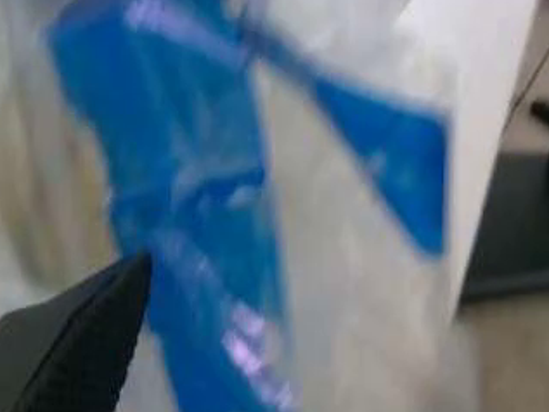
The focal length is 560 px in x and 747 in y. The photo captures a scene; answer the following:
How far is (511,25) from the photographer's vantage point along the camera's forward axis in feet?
1.96

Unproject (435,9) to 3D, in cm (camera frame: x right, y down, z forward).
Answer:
(14.2, -12.9, 49.5)

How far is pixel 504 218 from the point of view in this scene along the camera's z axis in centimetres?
119.5

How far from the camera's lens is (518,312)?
1053 mm

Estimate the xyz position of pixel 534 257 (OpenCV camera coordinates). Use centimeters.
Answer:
(52.7, 7.7, 109.3)

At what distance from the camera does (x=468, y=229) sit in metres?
0.70

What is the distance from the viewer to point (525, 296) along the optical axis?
1093 mm

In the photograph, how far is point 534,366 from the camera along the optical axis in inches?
37.22

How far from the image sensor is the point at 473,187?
26.51 inches

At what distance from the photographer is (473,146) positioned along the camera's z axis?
2.080 feet

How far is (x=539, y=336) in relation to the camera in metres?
1.00
